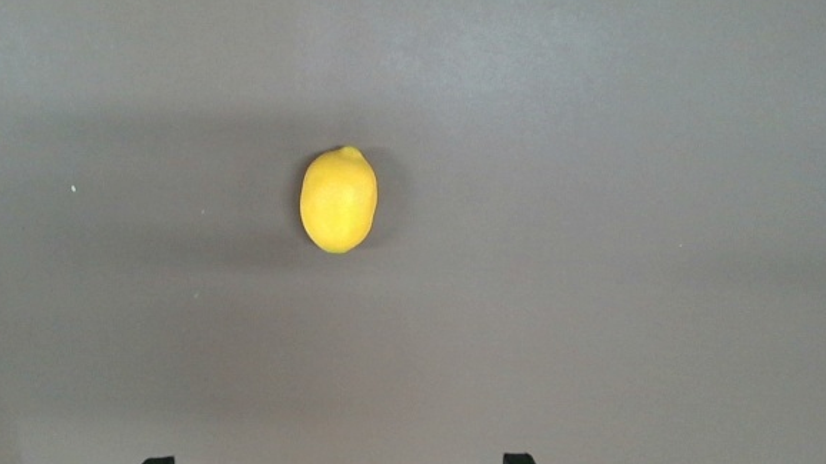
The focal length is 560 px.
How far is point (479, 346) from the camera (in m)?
0.546
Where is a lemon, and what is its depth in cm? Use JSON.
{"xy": [339, 182], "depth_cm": 44.7}
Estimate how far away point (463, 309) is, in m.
0.534
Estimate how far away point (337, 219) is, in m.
0.455
